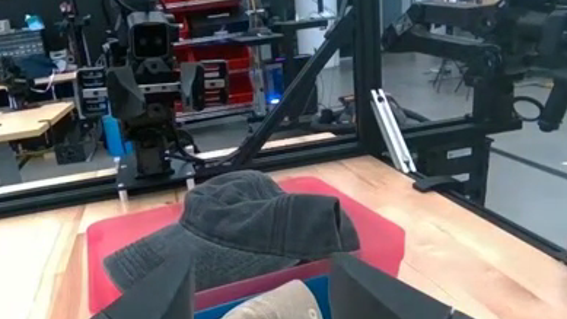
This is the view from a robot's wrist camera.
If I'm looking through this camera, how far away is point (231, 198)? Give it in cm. about 43.6 centimeters
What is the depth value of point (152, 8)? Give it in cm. about 59.9 centimeters
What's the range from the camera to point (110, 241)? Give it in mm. about 430 millimeters
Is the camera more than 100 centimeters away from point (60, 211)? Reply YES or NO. NO
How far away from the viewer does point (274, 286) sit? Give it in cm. about 33.8 centimeters
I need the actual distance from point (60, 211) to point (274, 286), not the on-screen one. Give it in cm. about 51.3 centimeters
